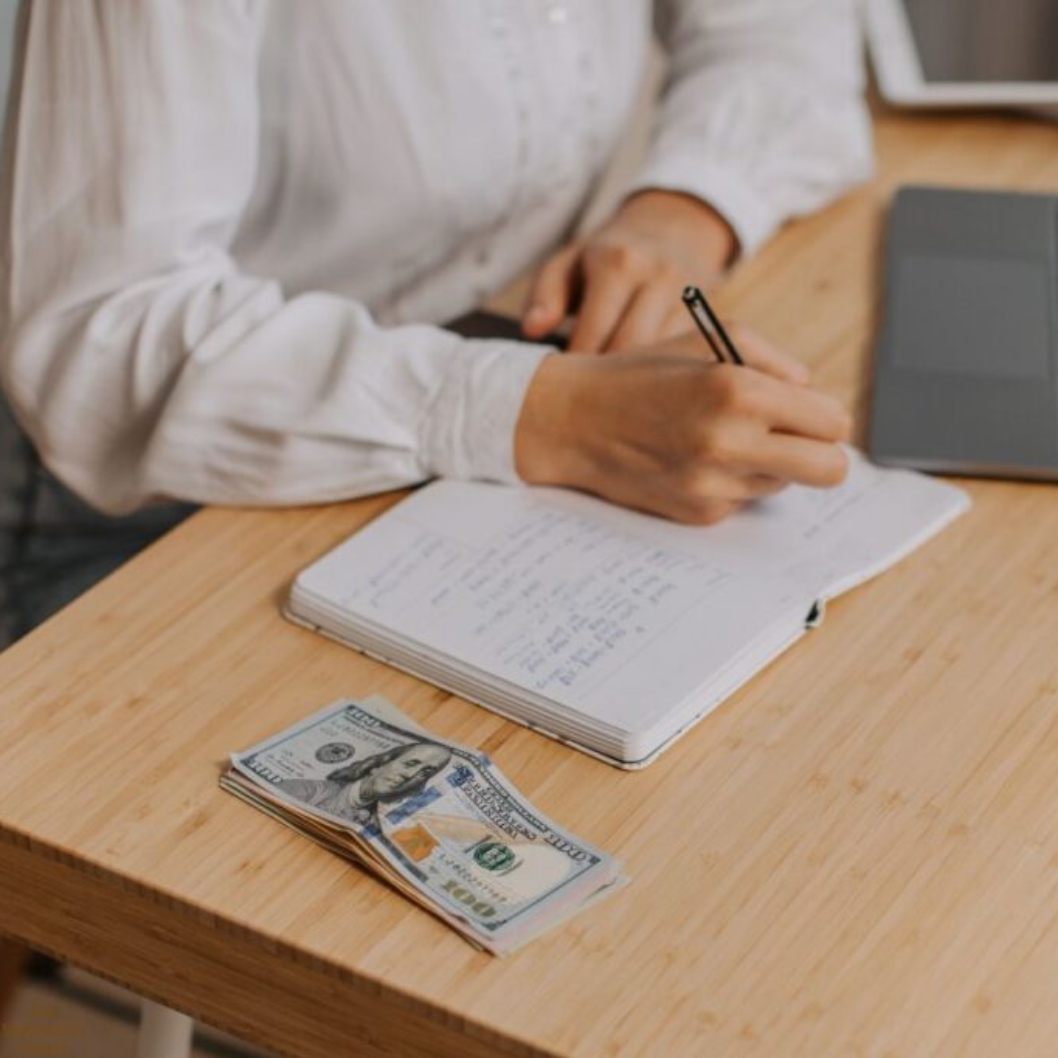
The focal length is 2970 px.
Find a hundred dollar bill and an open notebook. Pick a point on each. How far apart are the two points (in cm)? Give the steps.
Hundred dollar bill: pixel (425, 821), depth ≈ 115.5 cm
Open notebook: pixel (605, 596), depth ≈ 126.8 cm
Difference in the image plane ≈ 10.7 cm
Depth difference = 126.8 − 115.5 = 11.3 cm
Straight-line distance = √(difference in the image plane² + depth difference²) = √(10.7² + 11.3²) = 15.6 cm
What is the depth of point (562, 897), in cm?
112.6
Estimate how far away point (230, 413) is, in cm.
132.8
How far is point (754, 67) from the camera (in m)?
1.646
